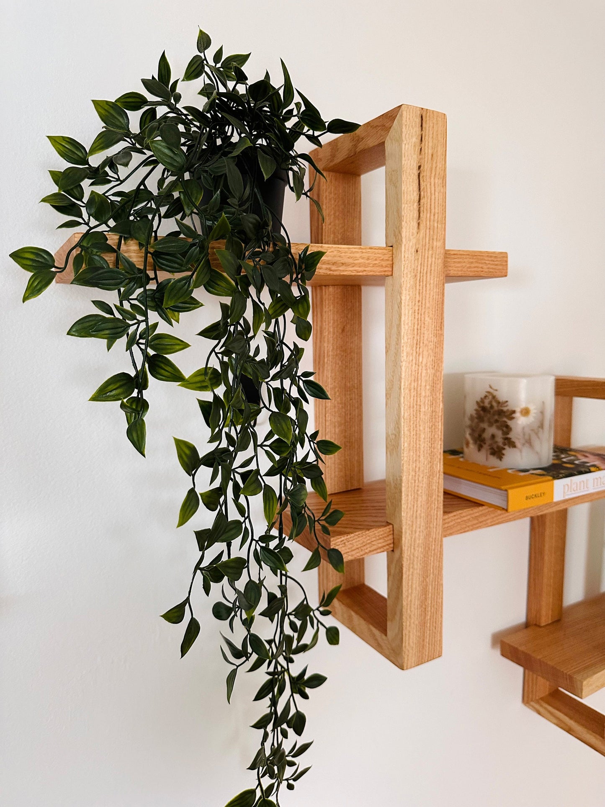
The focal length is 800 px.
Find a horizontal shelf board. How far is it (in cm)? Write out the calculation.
Pixel: (332, 261)
Edge pixels: (55, 255), (506, 268)
Size in the image = √((506 - 55)² + (268 - 255)²) = 451 px
Actual size ≈ 43.2 cm
Distance = focal length · actual size / size in the image = 800 · 43.2 / 451 = 76.6 cm
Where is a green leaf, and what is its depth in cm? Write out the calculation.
Pixel: (99, 327)
Edge pixels: (69, 328), (128, 326)
Size in the image = √((128 - 69)² + (328 - 326)²) = 59 px
Actual size ≈ 4.4 cm
Distance = focal length · actual size / size in the image = 800 · 4.4 / 59 = 59.7 cm
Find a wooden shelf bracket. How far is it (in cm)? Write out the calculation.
Pixel: (405, 375)
Edge pixels: (393, 109), (393, 662)
Size in the image = 662 - 109 = 553 px
Actual size ≈ 54.9 cm
Distance = focal length · actual size / size in the image = 800 · 54.9 / 553 = 79.4 cm
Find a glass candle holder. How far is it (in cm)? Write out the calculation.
Pixel: (509, 420)
Edge pixels: (495, 373), (523, 467)
Size in the image = √((523 - 495)² + (467 - 373)²) = 98 px
Actual size ≈ 11.4 cm
Distance = focal length · actual size / size in the image = 800 · 11.4 / 98 = 93.1 cm
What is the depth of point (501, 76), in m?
1.037
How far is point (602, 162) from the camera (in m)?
1.160
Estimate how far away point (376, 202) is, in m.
0.942
